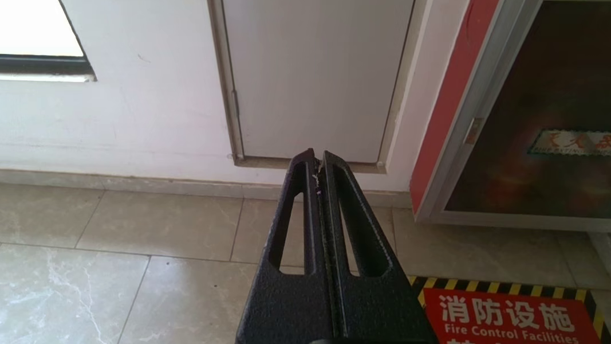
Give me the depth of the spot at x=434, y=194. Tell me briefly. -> That's 114.6 centimeters.
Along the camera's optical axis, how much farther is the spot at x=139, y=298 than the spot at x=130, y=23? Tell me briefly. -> The gap is 20.0 centimeters.
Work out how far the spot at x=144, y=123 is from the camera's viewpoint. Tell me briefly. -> Roughly 123.3 centimeters from the viewpoint.
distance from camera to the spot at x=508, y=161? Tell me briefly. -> 104.2 centimeters, roughly.
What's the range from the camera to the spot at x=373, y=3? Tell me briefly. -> It's roughly 95.5 centimeters from the lens.
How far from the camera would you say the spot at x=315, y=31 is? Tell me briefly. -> The camera is 101.2 centimeters from the spot at x=315, y=31.
